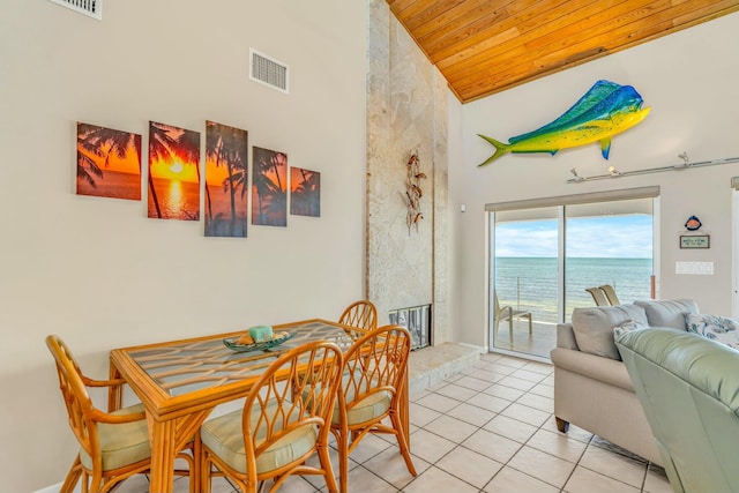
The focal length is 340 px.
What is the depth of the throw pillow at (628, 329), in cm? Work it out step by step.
Edges: (613, 335), (648, 323)
True span ≈ 24.6 cm
Span in pixels = √((648 - 613)² + (335 - 323)²) = 37 px
Distance from the camera = focal length · true span / span in pixels = 340 · 24.6 / 37 = 226.1 cm
